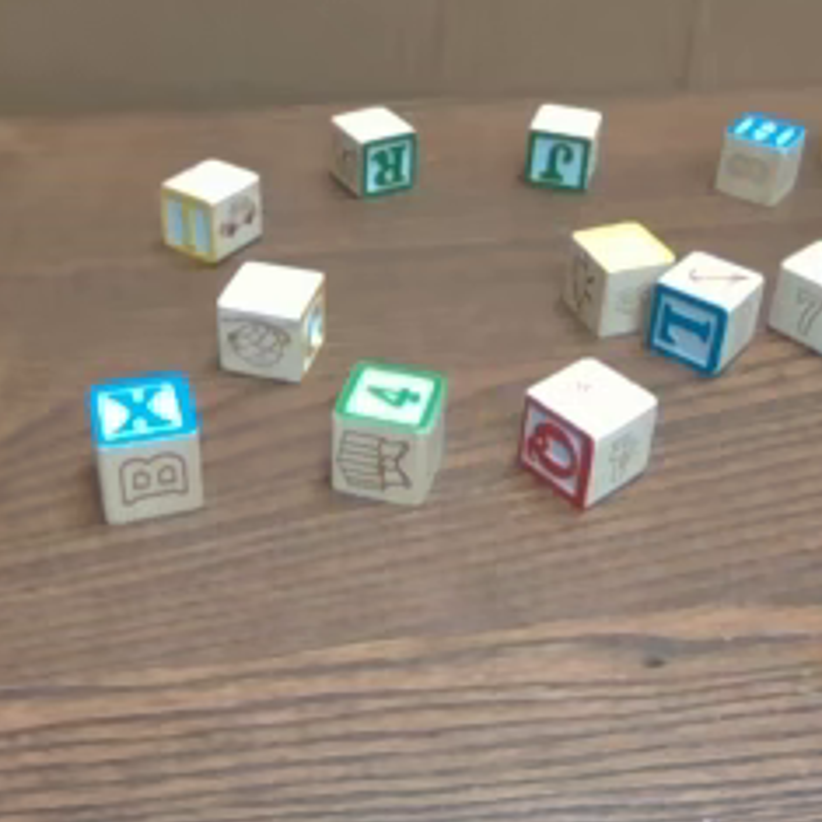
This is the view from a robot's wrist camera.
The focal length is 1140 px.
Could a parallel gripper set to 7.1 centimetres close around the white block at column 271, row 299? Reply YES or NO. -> YES.
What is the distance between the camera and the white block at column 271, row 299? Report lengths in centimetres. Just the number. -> 40.1
